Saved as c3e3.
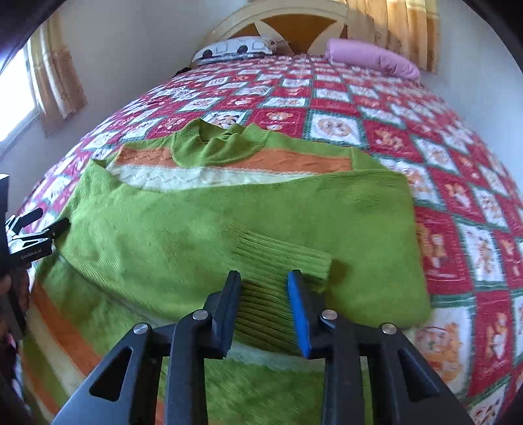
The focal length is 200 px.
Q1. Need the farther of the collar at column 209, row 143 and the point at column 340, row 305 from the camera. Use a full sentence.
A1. Looking at the collar at column 209, row 143 and the point at column 340, row 305, the one further back is the collar at column 209, row 143.

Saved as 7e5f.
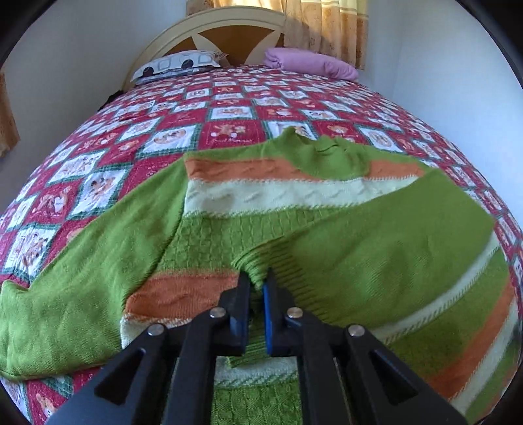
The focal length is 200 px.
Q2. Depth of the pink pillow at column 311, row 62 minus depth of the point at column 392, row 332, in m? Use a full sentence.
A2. The pink pillow at column 311, row 62 is more remote from the camera than the point at column 392, row 332 by 0.741 m.

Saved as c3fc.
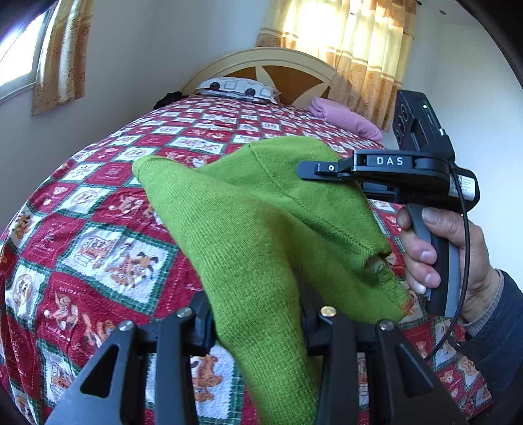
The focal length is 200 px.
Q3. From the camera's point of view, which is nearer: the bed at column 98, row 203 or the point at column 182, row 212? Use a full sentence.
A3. When the bed at column 98, row 203 and the point at column 182, row 212 are compared by distance to the camera, the closer is the point at column 182, row 212.

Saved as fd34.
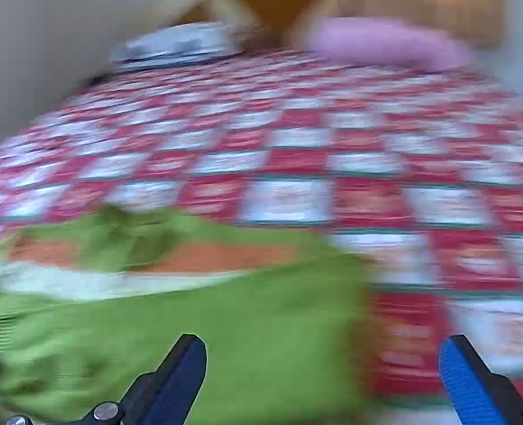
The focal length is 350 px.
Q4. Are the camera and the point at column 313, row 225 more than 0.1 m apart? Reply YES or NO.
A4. YES

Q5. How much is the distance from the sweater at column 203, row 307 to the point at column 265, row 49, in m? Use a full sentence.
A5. From the sweater at column 203, row 307 to the point at column 265, row 49 it is 1.512 m.

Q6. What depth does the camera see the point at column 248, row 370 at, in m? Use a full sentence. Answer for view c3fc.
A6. The z-distance from the camera to the point at column 248, row 370 is 0.069 m.

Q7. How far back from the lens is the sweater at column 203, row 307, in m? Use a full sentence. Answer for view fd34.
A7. Relative to the camera, the sweater at column 203, row 307 sits at a depth of 0.247 m.

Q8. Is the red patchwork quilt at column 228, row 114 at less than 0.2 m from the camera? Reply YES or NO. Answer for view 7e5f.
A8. NO

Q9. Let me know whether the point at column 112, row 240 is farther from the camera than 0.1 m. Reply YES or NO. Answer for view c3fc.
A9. YES

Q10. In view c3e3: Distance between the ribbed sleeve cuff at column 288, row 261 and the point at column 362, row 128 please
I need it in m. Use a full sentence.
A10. The distance of the ribbed sleeve cuff at column 288, row 261 from the point at column 362, row 128 is about 0.262 m.

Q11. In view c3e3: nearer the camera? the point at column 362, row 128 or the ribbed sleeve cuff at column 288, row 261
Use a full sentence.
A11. In the comparison between the point at column 362, row 128 and the ribbed sleeve cuff at column 288, row 261, the closer to the camera is the ribbed sleeve cuff at column 288, row 261.

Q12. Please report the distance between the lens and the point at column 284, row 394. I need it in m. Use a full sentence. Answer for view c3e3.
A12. The distance between the lens and the point at column 284, row 394 is 0.076 m.

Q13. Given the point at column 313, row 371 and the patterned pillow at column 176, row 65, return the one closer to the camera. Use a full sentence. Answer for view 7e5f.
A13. Comparing the point at column 313, row 371 with the patterned pillow at column 176, row 65, the nearer to the camera is the point at column 313, row 371.

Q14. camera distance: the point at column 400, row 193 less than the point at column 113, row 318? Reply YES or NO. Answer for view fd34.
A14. NO

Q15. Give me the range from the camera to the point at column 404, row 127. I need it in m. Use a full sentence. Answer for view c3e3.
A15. The camera depth at the point at column 404, row 127 is 0.272 m.

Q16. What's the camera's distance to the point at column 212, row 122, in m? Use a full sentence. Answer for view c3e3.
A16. Looking through the camera, the point at column 212, row 122 is about 0.300 m away.

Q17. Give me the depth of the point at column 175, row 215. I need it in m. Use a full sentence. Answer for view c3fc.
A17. In camera coordinates, the point at column 175, row 215 has a depth of 0.116 m.

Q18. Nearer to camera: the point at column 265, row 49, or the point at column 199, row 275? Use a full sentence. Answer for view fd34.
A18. Checking the point at column 265, row 49 against the point at column 199, row 275, the one with less depth is the point at column 199, row 275.

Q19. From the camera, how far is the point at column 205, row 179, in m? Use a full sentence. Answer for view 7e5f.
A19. The camera's distance to the point at column 205, row 179 comes out to 0.185 m.

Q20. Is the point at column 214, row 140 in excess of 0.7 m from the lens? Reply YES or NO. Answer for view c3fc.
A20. NO

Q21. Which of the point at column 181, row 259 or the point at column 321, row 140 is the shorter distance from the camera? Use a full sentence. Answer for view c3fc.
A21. Measured from the camera, the closer of the point at column 181, row 259 and the point at column 321, row 140 is the point at column 181, row 259.

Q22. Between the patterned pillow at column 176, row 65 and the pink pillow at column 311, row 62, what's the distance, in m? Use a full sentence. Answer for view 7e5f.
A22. The real-world distance between the patterned pillow at column 176, row 65 and the pink pillow at column 311, row 62 is approximately 0.797 m.

